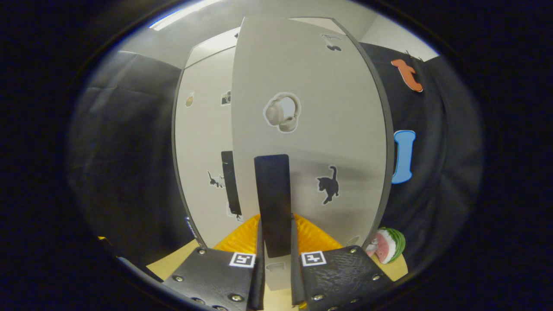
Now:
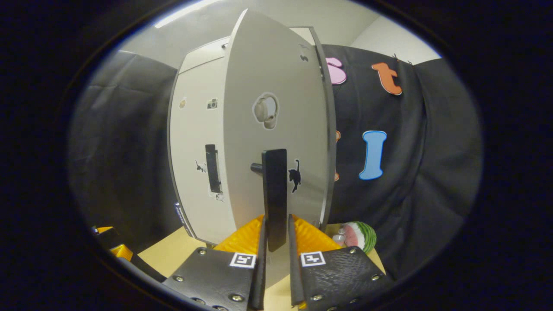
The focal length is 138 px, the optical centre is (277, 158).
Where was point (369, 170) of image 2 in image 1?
[400, 173]
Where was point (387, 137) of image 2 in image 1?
[416, 136]
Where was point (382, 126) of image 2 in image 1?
[410, 125]
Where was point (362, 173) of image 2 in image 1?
[393, 177]
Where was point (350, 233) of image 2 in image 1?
[381, 240]
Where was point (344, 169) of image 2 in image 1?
hidden
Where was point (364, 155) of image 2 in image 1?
[395, 157]
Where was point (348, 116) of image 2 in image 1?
hidden
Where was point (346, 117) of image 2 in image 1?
hidden
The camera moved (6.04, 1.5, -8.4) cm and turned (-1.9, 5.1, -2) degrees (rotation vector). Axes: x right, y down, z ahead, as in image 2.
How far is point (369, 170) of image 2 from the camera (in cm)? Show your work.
Same point in image 1: (400, 173)
Lens distortion: too large to triangulate
Estimated depth: about 58.9 cm
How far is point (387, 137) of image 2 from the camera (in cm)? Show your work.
Same point in image 1: (416, 136)
Lens distortion: too large to triangulate
Estimated depth: about 51.9 cm
